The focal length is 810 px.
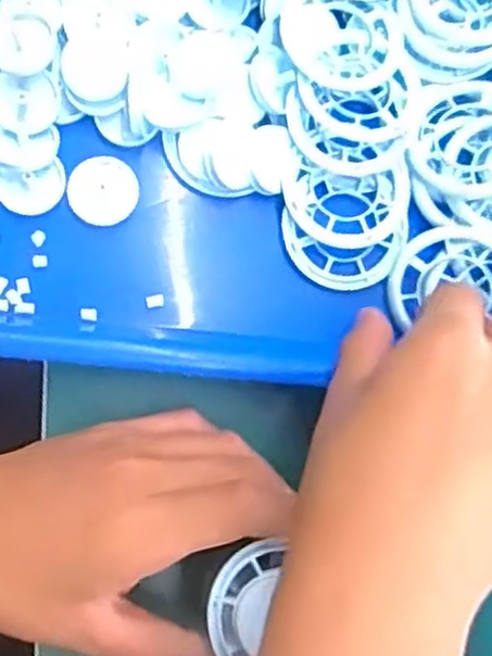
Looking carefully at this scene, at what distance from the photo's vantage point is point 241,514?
29.9cm

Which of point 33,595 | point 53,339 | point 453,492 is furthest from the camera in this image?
point 53,339

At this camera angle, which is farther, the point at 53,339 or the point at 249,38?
the point at 249,38

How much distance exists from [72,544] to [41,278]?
122 mm

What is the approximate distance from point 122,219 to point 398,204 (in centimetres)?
12.6

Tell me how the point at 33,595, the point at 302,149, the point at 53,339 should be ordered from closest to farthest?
the point at 33,595, the point at 53,339, the point at 302,149

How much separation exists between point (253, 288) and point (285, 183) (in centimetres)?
5.0

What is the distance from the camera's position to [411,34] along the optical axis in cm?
36.9

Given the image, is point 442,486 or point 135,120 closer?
point 442,486

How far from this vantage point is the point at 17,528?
290 mm

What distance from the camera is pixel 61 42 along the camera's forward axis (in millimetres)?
348

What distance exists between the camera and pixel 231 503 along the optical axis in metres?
0.30

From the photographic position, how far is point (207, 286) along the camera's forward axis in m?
0.37

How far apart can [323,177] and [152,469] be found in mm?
154

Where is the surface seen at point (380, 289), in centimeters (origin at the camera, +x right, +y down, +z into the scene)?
(6.1, -1.9, 37.5)

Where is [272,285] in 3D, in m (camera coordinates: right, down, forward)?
(0.011, -0.021, 0.374)

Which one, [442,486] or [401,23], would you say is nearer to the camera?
[442,486]

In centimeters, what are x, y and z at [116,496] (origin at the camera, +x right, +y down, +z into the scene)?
(-4.7, 6.0, 29.4)

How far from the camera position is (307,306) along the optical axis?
0.37 metres

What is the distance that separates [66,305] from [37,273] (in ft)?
0.07

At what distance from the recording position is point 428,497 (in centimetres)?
25.4

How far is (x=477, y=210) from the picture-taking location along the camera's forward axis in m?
0.37

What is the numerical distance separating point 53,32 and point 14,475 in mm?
191
